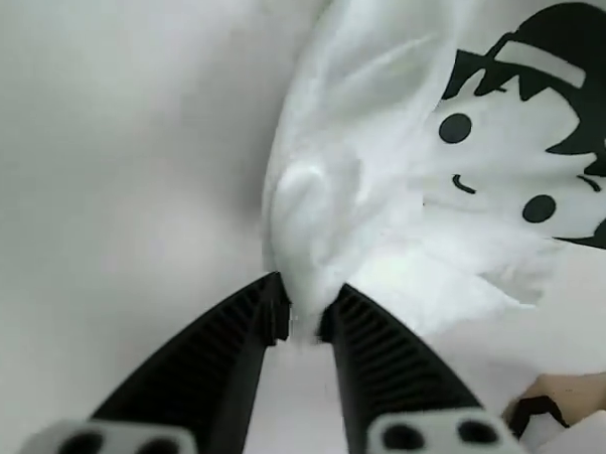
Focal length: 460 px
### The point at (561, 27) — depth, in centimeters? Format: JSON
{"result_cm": 17.4}

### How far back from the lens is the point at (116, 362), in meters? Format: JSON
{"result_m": 0.248}

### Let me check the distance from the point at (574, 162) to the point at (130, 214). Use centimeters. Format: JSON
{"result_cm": 19.6}

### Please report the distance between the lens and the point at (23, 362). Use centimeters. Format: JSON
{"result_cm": 25.1}

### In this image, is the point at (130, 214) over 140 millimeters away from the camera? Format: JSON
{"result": true}

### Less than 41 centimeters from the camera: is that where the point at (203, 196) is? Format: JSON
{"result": true}

